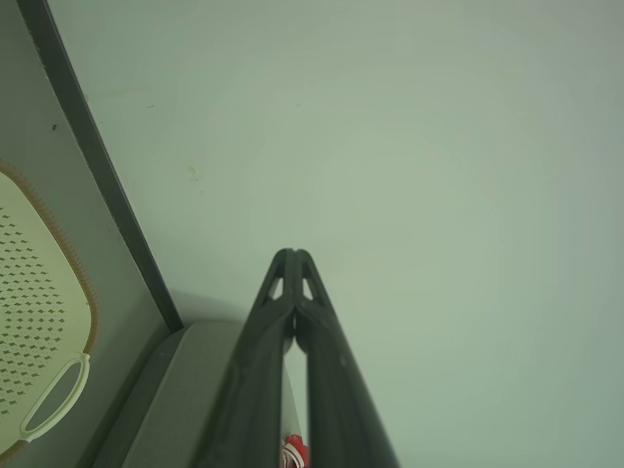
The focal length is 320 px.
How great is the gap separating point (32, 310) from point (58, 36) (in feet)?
1.438

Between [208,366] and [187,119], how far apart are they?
51.3 cm

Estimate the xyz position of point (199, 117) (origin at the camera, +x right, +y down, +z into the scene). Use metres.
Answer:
(-0.196, -0.205, 0.543)

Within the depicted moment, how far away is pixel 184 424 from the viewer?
1.845 feet

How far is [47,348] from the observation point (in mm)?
393

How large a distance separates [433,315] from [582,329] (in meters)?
0.336

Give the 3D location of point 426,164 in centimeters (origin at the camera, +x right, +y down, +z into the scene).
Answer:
(20.4, -12.3, 57.6)

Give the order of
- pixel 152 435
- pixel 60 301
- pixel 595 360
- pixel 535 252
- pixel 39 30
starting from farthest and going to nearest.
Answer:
1. pixel 595 360
2. pixel 535 252
3. pixel 152 435
4. pixel 39 30
5. pixel 60 301

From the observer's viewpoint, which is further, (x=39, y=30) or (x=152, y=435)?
(x=152, y=435)

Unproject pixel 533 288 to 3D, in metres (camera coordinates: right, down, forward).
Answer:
(0.482, 0.120, 0.694)

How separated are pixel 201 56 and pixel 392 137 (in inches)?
13.40

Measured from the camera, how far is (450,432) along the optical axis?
1030mm

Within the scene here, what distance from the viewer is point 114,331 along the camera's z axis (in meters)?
0.651

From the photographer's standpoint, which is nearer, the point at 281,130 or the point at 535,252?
the point at 281,130

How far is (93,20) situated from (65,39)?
6.4cm

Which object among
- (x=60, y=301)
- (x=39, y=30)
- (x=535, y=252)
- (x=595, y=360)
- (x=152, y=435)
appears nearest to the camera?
(x=60, y=301)

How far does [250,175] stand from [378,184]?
0.792 feet

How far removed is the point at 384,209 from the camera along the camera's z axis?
2.055ft

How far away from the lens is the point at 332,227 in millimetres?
650

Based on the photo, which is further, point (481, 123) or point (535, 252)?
point (535, 252)

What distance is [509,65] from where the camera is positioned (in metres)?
0.485

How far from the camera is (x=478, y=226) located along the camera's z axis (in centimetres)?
63.0

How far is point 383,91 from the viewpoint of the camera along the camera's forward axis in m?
0.517
